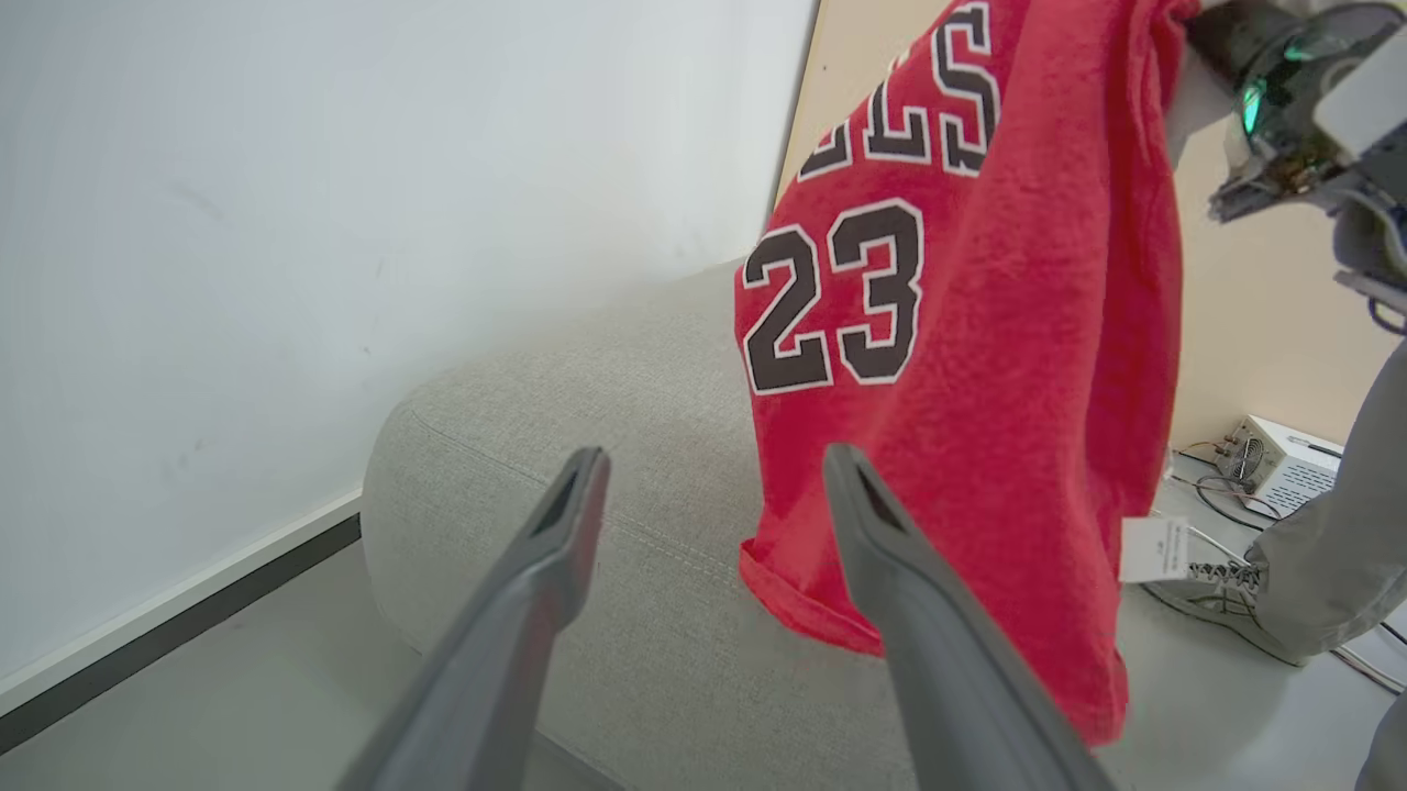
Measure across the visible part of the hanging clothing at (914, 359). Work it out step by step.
Real size ≈ 16.6 cm
Edge pixels: (739, 349), (1177, 374)
Apparent size = √((1177 - 739)² + (374 - 349)²) = 439 px
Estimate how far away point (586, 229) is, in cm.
86.8
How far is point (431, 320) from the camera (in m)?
0.666
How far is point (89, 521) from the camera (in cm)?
41.7
